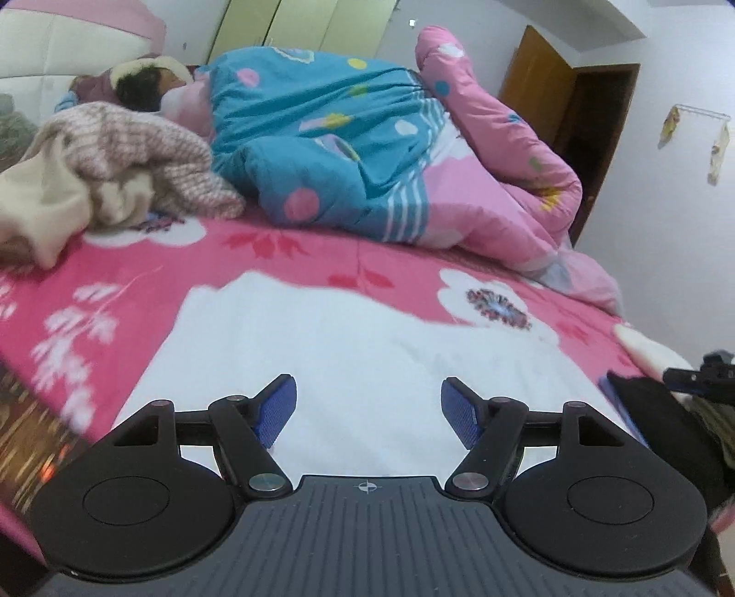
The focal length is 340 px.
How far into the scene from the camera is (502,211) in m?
0.667

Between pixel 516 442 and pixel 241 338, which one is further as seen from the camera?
pixel 241 338

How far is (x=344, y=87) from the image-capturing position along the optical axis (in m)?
0.706

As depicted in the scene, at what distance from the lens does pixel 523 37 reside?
1.741m

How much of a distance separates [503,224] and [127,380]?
67.3 centimetres

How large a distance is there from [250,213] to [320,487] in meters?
0.573

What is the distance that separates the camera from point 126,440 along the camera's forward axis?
6.9cm

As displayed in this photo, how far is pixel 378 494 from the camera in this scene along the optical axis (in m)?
0.059

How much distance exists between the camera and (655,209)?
1357 mm

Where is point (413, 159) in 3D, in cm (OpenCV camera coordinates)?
(9.6, -30.3, 68.1)

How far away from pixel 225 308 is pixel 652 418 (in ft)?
1.832

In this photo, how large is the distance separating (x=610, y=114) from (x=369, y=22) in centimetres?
179.6

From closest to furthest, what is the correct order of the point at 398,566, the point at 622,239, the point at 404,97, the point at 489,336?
the point at 398,566 → the point at 489,336 → the point at 404,97 → the point at 622,239

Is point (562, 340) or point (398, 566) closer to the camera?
point (398, 566)

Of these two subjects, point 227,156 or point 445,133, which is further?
point 445,133

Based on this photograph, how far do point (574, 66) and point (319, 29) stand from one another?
213.9 centimetres

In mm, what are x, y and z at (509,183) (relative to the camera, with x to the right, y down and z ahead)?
(411, -347, 904)

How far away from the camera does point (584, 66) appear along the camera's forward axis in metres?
1.936

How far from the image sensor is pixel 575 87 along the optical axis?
208.8 cm

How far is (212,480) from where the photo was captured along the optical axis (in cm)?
5.9

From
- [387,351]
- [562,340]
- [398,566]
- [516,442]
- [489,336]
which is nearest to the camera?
[398,566]

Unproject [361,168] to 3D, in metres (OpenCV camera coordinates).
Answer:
(-0.013, -0.249, 0.610)

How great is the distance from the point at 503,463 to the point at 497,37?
294.7 cm
